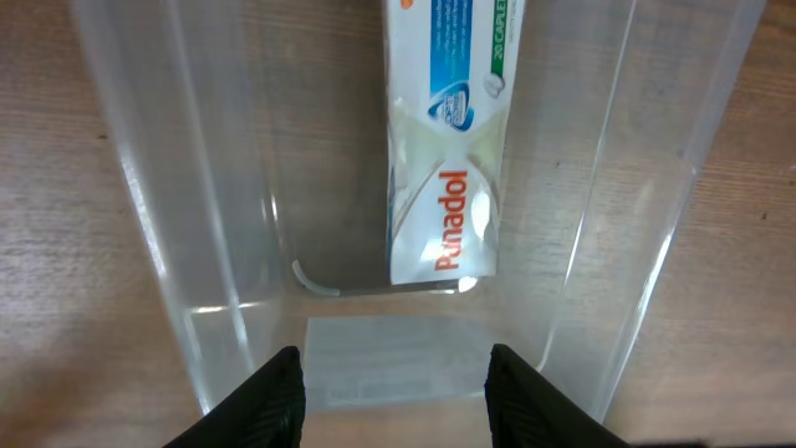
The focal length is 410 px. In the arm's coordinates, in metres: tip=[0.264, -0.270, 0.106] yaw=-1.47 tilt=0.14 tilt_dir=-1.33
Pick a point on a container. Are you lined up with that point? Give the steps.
Container: pixel (239, 81)
Where the gripper would land: (365, 193)
Offset right in the picture ≈ -0.052 m
Offset up in the picture ≈ 0.052 m
Picture right, in the arm's axes = (cos(yaw), sin(yaw)) = (cos(-1.47), sin(-1.47)) = (0.101, -0.995)
Picture up, in the arm's axes = (-sin(yaw), cos(yaw)) = (0.995, 0.101)
Move = offset right · picture right + offset up · picture up = -0.052 · (0.101, -0.995) + 0.052 · (0.995, 0.101) = (0.046, 0.057) m
Goal = tip + move = (0.264, -0.270) + (0.046, 0.057) = (0.310, -0.213) m
Distance to move = √(0.046² + 0.057²) = 0.073 m
Lined up (within 0.02 m)? 0.073 ≥ 0.02, so no
